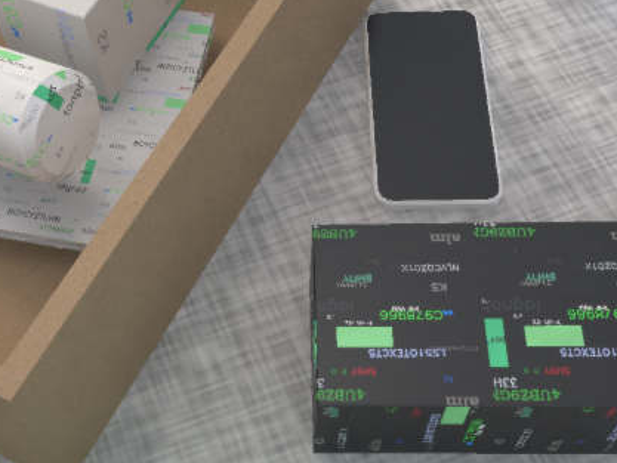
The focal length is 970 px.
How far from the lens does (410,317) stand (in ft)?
1.578

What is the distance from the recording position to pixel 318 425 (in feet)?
1.557

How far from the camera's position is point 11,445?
0.468 metres

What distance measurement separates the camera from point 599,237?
50.9 centimetres

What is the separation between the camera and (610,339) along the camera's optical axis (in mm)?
477

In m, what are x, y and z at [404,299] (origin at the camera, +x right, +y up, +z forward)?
(0.047, -0.034, 0.486)

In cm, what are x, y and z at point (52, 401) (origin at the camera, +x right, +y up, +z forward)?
(-11.8, -7.8, 43.4)

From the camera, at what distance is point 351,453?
0.510 m

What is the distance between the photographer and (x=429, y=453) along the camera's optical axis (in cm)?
51.0

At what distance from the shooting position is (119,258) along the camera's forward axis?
44.4 centimetres

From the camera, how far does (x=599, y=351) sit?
1.553 ft

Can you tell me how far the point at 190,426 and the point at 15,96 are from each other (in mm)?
196

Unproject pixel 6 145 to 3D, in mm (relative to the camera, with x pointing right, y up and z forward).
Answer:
(-156, 45, 493)
